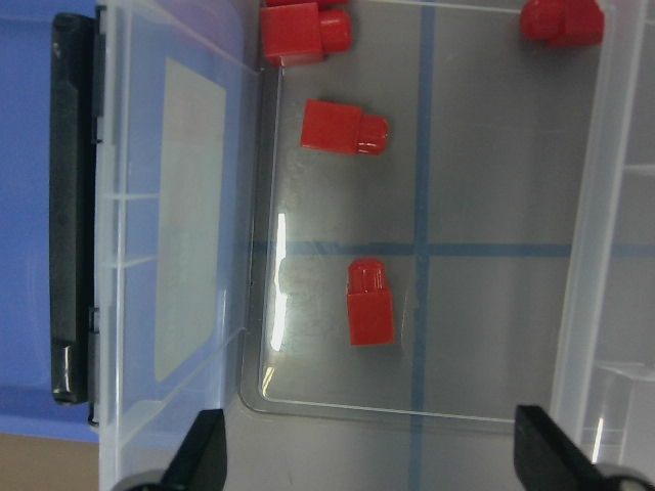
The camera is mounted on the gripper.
pixel (434, 421)/pixel (101, 368) closer to camera: pixel (101, 368)
pixel (361, 405) range from camera (cm): 37.9
estimated depth of pixel (290, 128) (cm): 34.8
